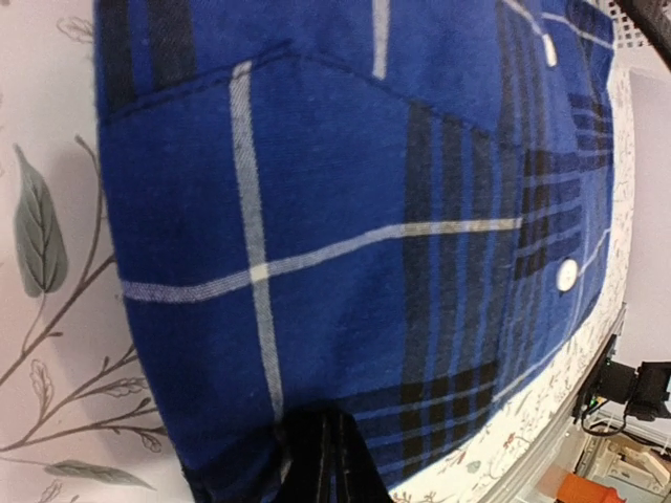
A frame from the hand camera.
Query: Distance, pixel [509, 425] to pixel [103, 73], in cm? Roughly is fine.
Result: 32 cm
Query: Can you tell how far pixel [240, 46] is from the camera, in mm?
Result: 74 mm
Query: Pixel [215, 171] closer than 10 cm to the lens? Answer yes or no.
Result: yes
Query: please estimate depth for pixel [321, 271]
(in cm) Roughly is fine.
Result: 10 cm
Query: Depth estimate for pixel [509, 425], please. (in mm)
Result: 236 mm
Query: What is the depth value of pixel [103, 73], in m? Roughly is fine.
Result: 0.06 m
